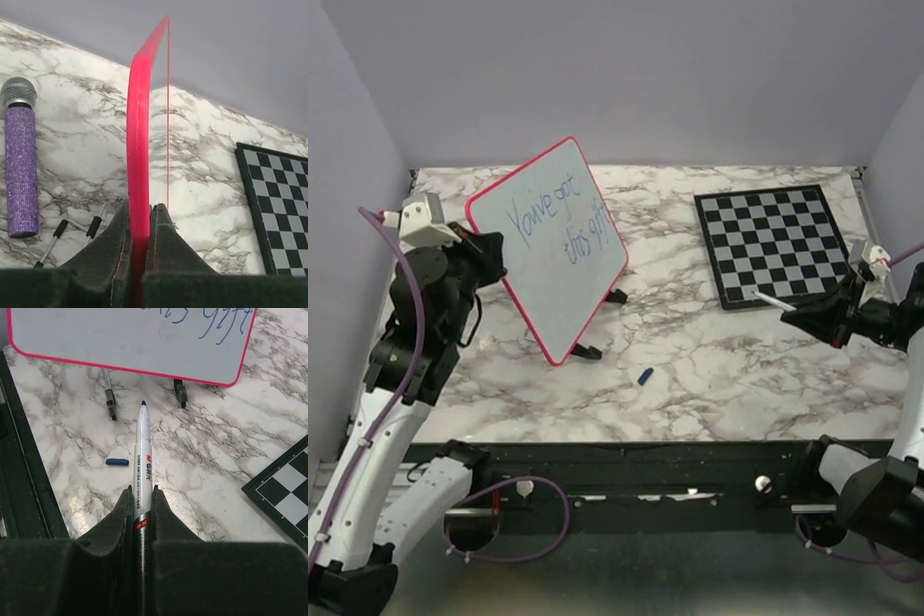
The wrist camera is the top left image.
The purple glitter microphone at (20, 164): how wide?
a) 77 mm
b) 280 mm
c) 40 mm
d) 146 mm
c)
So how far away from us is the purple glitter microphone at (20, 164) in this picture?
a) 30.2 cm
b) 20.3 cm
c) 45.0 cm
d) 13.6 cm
c)
